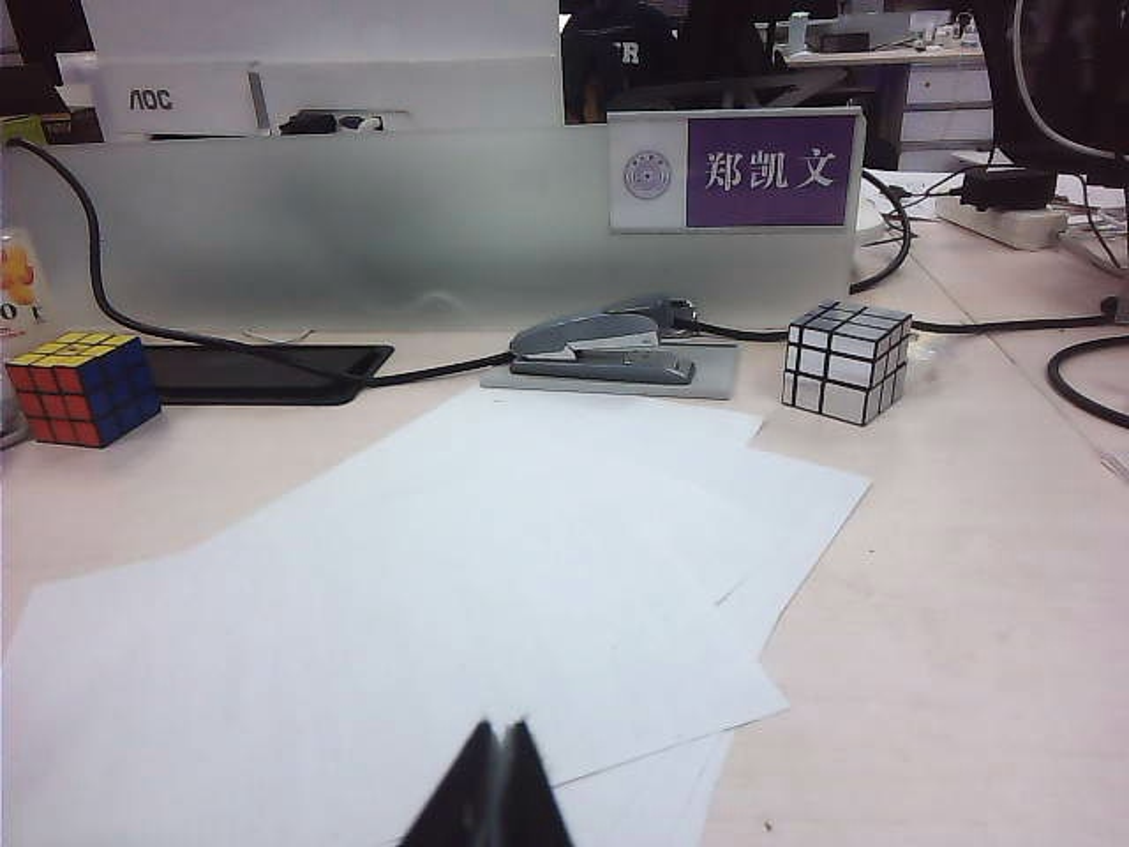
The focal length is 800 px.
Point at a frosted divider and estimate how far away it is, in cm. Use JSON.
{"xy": [477, 228], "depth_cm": 65.2}
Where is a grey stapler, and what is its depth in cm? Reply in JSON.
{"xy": [609, 343], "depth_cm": 56.7}
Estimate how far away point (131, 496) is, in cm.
47.0
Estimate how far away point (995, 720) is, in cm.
29.4
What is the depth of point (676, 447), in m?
0.487
